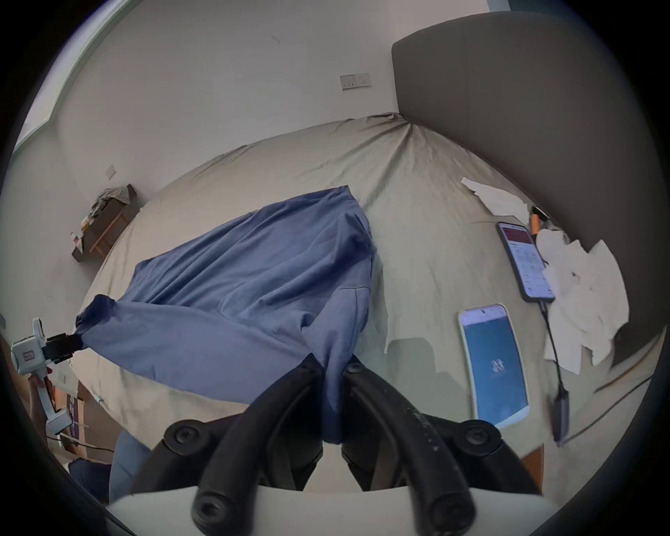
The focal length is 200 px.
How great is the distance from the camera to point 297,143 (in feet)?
2.610

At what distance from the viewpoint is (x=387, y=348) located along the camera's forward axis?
0.674 ft

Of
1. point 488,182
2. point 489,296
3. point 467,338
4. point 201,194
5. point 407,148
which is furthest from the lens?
point 201,194

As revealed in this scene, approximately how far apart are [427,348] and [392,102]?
137.1cm

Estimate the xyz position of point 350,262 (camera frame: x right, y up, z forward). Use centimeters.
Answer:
(1.9, 0.8, 24.7)

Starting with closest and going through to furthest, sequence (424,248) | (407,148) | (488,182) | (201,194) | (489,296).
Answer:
(489,296), (424,248), (488,182), (407,148), (201,194)

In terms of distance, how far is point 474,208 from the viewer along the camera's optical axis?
317mm

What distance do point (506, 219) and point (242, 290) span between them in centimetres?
47.9

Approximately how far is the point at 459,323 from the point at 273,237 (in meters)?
0.305

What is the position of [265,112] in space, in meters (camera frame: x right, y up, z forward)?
(-0.440, 0.980, 0.941)

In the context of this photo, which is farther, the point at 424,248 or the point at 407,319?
the point at 424,248

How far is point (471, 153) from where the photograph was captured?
18.79 inches

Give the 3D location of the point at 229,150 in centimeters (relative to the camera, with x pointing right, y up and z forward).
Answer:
(-73.6, 82.2, 109.4)

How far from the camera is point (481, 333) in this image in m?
0.186

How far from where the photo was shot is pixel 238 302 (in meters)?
0.241

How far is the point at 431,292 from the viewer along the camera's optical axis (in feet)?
0.774

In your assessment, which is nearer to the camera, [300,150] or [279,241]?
[279,241]

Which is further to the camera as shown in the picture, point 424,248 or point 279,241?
point 279,241

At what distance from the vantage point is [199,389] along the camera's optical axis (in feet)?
0.589

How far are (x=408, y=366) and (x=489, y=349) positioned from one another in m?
0.101

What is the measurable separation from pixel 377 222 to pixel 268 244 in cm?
18.9

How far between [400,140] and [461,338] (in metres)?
0.685

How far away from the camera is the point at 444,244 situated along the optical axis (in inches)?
10.95
